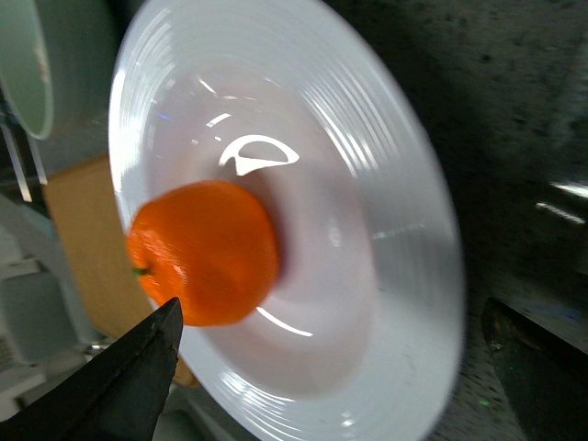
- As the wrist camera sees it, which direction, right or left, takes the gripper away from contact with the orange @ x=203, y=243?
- Right.
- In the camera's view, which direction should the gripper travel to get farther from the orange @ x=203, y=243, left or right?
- Right.
